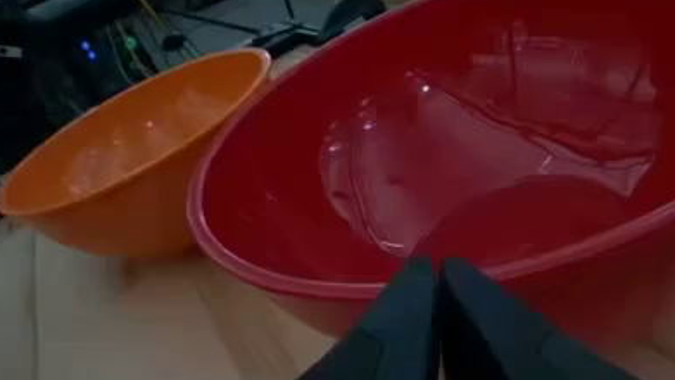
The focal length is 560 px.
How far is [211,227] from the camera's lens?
22.7cm

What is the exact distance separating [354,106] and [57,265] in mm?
326

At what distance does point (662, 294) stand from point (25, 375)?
15.40 inches

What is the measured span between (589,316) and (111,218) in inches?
12.10

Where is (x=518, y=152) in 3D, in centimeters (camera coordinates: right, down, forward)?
(10.5, -2.1, 31.6)

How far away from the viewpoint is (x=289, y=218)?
29.2cm

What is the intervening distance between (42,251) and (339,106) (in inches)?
14.29

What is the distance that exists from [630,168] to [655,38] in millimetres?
64

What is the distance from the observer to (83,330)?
1.318 ft

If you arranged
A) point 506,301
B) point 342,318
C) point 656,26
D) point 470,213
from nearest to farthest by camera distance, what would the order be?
point 506,301
point 342,318
point 656,26
point 470,213

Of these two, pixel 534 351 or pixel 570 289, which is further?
pixel 570 289

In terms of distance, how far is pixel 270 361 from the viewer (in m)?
0.301

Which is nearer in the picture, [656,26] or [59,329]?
[656,26]

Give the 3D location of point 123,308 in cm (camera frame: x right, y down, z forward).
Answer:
(-14.9, 8.3, 40.5)

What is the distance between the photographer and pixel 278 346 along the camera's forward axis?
0.308 metres

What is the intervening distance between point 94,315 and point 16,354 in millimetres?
60

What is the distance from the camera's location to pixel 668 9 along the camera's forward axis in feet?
0.802

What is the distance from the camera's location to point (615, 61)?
0.906 ft

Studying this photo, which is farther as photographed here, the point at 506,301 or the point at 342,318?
the point at 342,318

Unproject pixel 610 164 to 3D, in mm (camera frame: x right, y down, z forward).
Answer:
(143, -13, 283)

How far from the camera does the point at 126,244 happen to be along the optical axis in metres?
0.392

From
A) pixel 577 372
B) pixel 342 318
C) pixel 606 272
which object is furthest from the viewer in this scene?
pixel 342 318

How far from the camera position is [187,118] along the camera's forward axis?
0.542 meters
